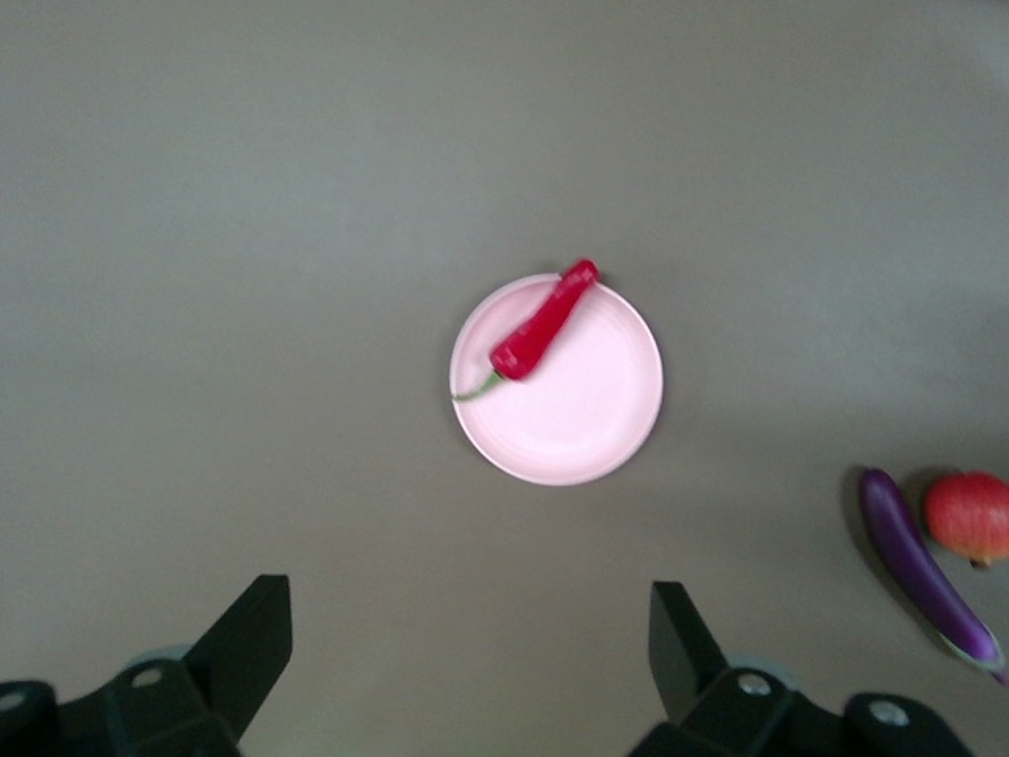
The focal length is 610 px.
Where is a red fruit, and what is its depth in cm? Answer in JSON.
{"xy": [968, 513], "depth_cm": 53.4}
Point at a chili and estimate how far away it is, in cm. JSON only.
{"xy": [541, 324], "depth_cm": 55.5}
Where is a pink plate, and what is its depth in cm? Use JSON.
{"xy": [593, 410], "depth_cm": 59.6}
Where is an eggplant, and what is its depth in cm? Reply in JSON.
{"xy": [924, 568], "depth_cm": 56.2}
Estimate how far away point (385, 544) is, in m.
0.634
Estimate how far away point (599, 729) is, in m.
0.644
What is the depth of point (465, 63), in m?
0.570
